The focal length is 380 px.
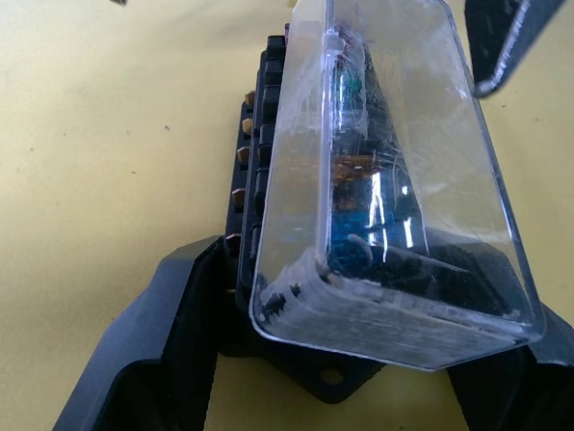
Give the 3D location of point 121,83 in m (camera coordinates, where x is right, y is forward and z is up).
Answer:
(-0.075, 0.170, 0.060)

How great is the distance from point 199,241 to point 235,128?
0.05 m

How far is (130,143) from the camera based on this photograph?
5.62 inches

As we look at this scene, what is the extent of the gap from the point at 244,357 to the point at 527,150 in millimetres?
113

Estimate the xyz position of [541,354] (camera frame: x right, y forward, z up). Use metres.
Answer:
(0.043, 0.064, -0.024)

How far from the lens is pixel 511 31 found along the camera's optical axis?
68mm

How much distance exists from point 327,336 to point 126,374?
0.04 m

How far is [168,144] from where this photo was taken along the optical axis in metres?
0.14

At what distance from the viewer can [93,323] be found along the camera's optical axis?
0.10m

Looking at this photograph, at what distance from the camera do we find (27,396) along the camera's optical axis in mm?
87

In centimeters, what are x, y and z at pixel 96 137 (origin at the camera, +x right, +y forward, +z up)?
(-7.5, 14.7, 3.0)

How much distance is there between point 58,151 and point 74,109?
2.7cm

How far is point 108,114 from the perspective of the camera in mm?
156

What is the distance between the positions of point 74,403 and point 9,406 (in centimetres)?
4.2

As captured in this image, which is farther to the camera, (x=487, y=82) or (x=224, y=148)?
(x=224, y=148)

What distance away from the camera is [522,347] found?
0.07 metres

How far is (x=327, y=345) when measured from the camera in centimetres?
8.2

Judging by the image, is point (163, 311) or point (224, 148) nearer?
point (163, 311)

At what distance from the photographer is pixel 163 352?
6.3 cm

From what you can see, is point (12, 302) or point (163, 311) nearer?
point (163, 311)

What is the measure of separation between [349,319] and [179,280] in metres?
0.04
